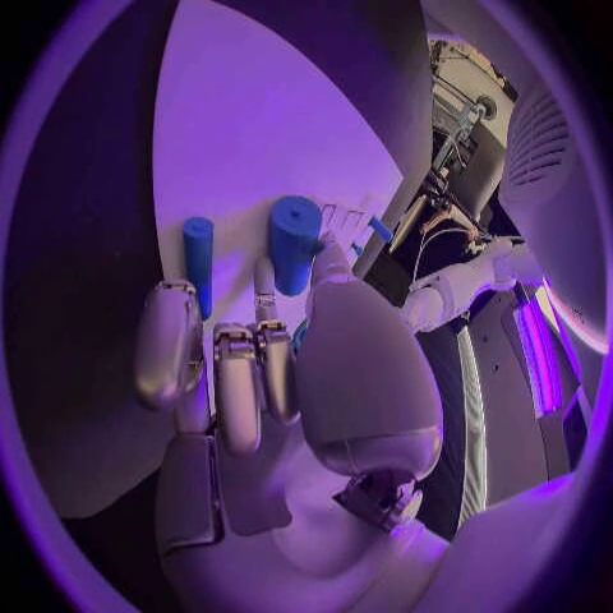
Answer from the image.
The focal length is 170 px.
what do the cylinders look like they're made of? probably plastic
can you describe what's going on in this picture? a robot hand with metallic fingers is reaching toward blue cylinders on a pale surface, all under purple-tinted light.
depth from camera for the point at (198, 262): That's 70 mm.
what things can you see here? a robot hand, some blue cylinders, a pale tabletop, a robot arm and some clutter in the background.
